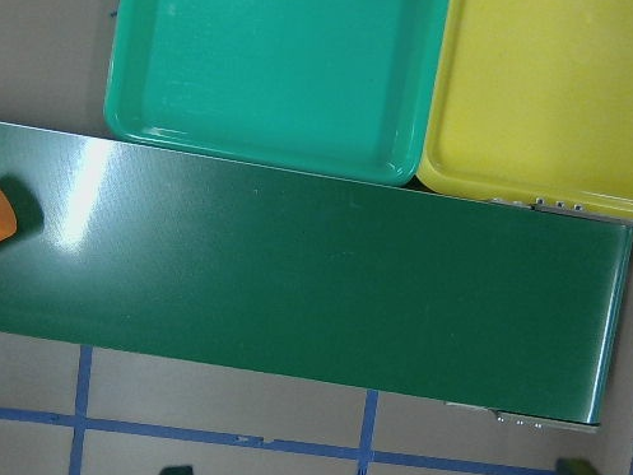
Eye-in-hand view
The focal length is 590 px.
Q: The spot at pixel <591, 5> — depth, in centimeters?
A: roughly 49 centimeters
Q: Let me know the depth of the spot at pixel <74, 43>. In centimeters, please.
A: roughly 49 centimeters
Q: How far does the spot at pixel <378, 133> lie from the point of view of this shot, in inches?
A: roughly 19 inches
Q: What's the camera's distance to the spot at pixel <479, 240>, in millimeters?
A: roughly 429 millimeters
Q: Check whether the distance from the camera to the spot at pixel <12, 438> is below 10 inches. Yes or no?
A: no
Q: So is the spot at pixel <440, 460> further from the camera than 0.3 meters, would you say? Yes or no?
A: yes
